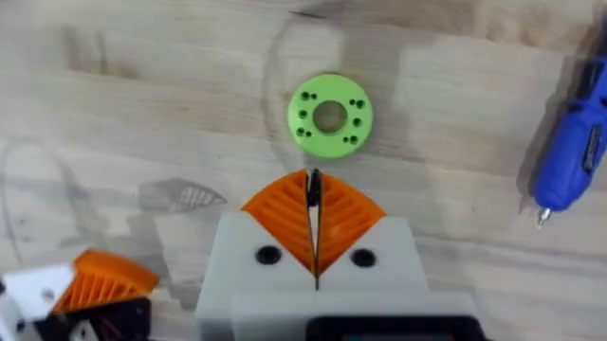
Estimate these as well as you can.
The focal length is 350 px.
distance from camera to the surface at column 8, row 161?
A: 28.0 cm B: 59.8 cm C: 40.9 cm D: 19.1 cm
C: 40.9 cm

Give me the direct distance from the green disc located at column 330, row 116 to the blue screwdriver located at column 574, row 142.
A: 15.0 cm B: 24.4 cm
B: 24.4 cm

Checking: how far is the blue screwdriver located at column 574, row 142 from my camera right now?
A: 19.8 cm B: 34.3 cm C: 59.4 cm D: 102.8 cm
B: 34.3 cm

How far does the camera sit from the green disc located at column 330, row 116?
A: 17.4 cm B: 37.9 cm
B: 37.9 cm

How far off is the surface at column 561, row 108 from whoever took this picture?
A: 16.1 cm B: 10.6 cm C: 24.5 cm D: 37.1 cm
D: 37.1 cm

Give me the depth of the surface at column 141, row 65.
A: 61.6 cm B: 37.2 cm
B: 37.2 cm

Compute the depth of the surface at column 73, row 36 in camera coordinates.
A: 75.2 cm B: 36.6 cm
B: 36.6 cm

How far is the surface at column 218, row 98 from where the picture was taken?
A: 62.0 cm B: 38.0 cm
B: 38.0 cm

